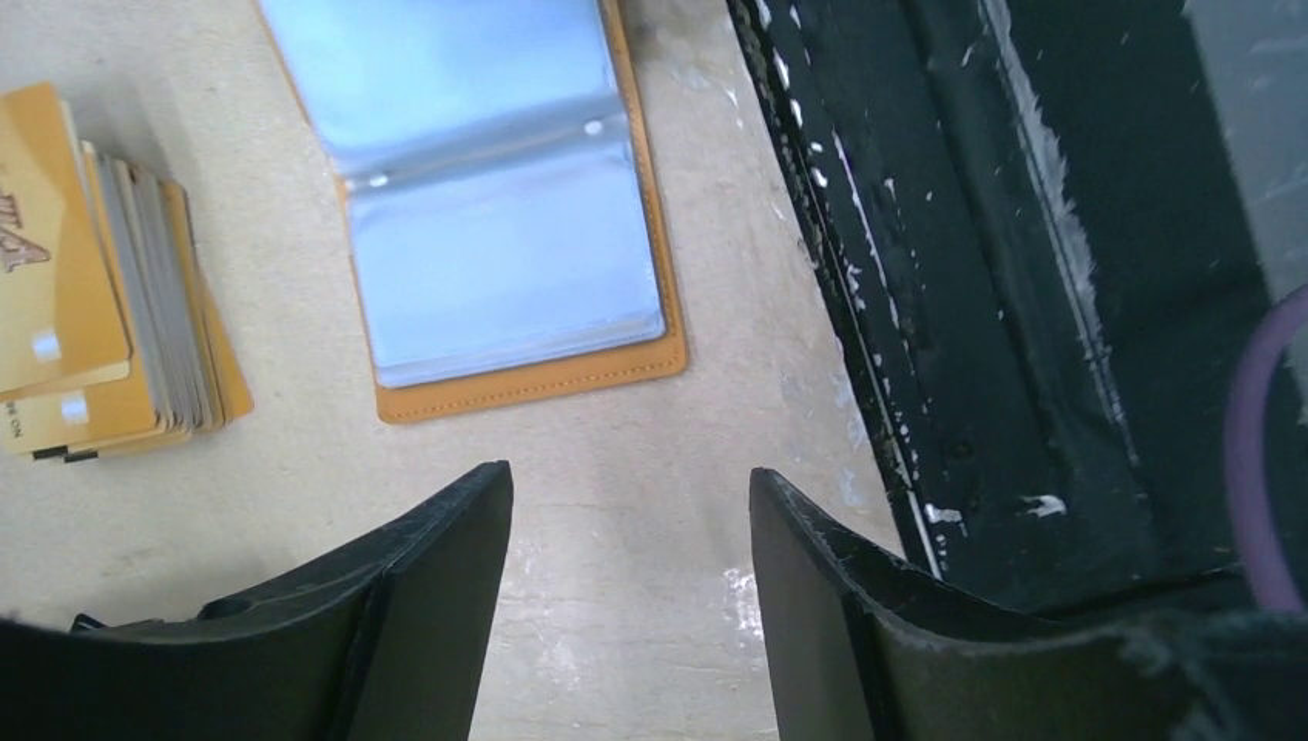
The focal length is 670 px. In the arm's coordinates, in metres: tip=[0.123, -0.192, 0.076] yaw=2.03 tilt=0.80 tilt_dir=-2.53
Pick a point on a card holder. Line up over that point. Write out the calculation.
Card holder: pixel (647, 355)
Going straight down, the gripper lands at: (668, 441)
Gap right in the image ~ -0.007 m
Gap up in the image ~ 0.027 m
Image right, in the arm's axes = (cos(yaw), sin(yaw)) = (cos(2.03), sin(2.03)) = (-0.443, 0.896)
Image up, in the arm's axes = (-sin(yaw), cos(yaw)) = (-0.896, -0.443)
Move = gap right * image right + gap up * image up = -0.007 * (-0.443, 0.896) + 0.027 * (-0.896, -0.443) = (-0.021, -0.018) m
New position = tip + move = (0.123, -0.192) + (-0.021, -0.018) = (0.102, -0.210) m
Length of the move = sqrt((-0.021)**2 + (-0.018)**2) = 0.028 m
Lined up already (within 0.02 m)? 0.028 >= 0.02, so no
